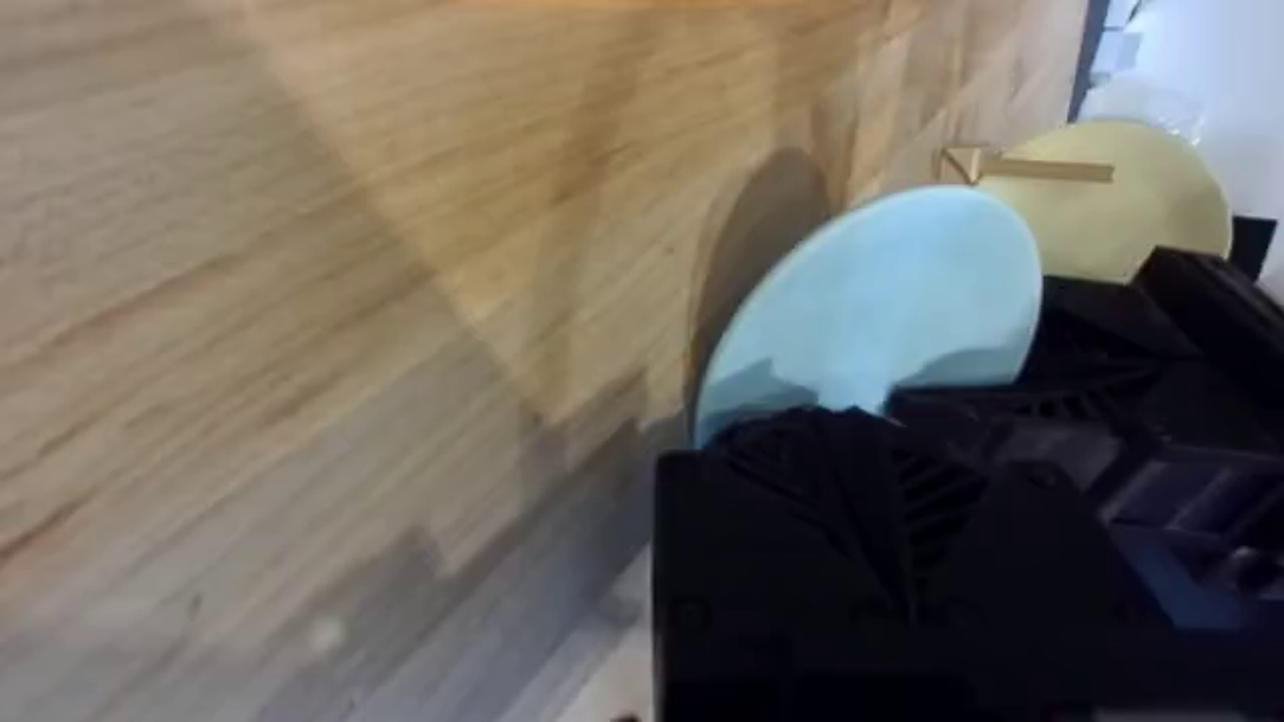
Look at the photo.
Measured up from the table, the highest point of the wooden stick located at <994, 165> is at 6.7 centimeters.
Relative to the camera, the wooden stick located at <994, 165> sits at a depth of 34.9 centimeters.
